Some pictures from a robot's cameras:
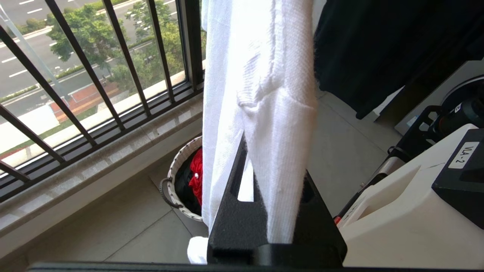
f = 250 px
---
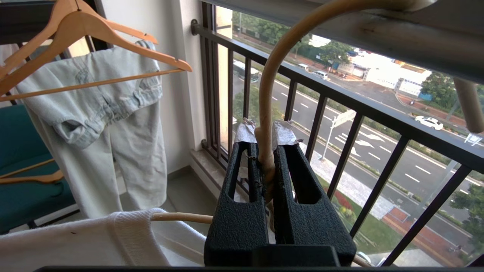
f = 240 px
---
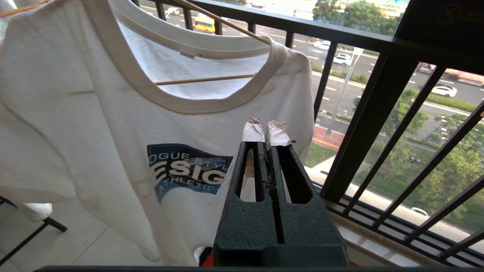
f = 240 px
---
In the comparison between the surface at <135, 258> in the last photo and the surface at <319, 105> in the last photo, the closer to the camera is the surface at <319, 105> in the last photo.
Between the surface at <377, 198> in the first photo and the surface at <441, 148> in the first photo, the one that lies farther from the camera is the surface at <377, 198> in the first photo.
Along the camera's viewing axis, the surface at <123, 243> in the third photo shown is 0.981 m out.
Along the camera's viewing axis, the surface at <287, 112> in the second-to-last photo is 0.806 m out.
